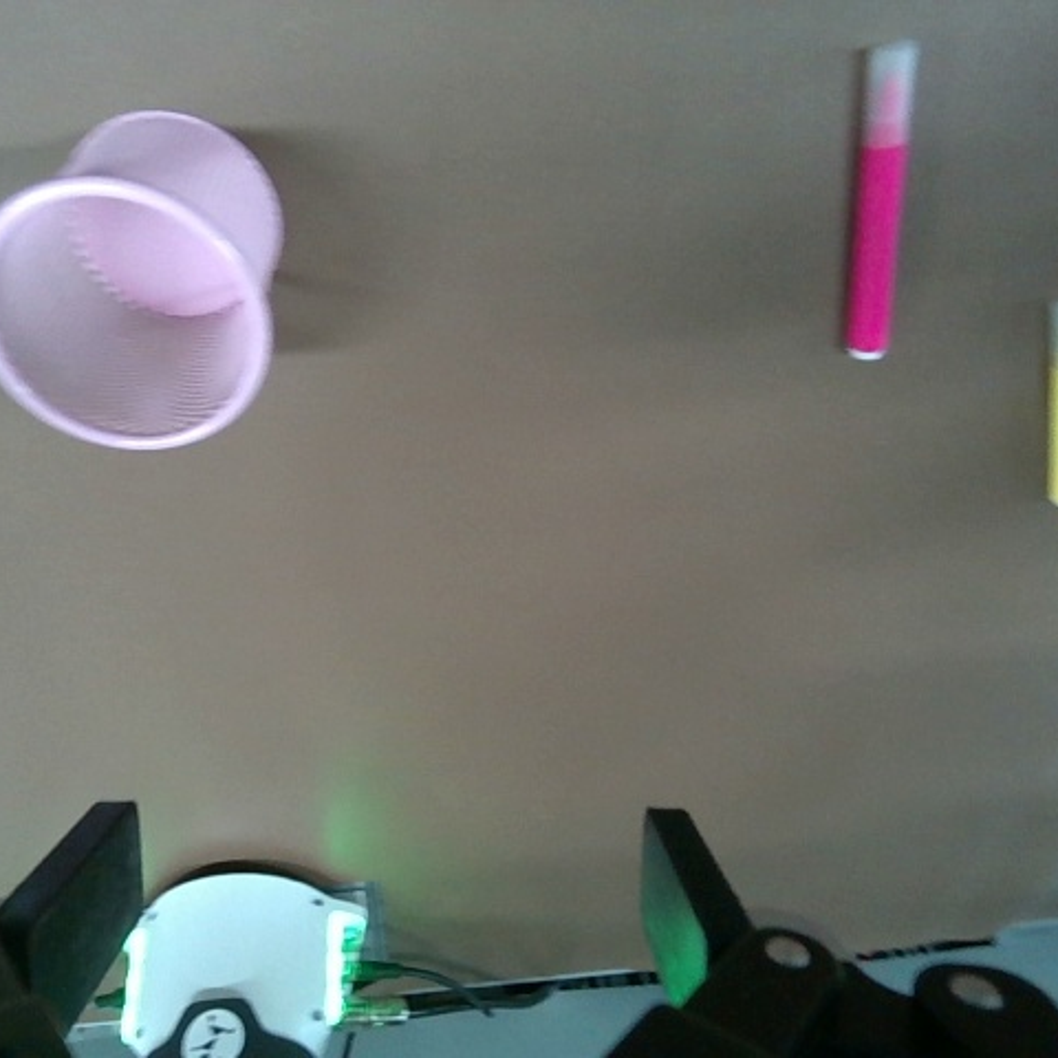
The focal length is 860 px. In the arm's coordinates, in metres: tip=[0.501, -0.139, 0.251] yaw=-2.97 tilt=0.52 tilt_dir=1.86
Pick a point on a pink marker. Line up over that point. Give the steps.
Pink marker: pixel (891, 65)
Where the gripper would land: (380, 342)
Gap right in the picture ≈ 0.200 m
Gap up in the picture ≈ 0.106 m
Picture right, in the arm's axes = (cos(yaw), sin(yaw)) = (cos(-2.97), sin(-2.97)) = (-0.985, -0.171)
Picture up, in the arm's axes = (-sin(yaw), cos(yaw)) = (0.171, -0.985)
Move = gap right × picture right + gap up × picture up = 0.200 × (-0.985, -0.171) + 0.106 × (0.171, -0.985) = (-0.179, -0.139) m
New position = tip + move = (0.501, -0.139) + (-0.179, -0.139) = (0.322, -0.278) m
Distance to move = √((-0.179)² + (-0.139)²) = 0.227 m
Lined up to begin with (within 0.02 m)? 0.227 ≥ 0.02, so no
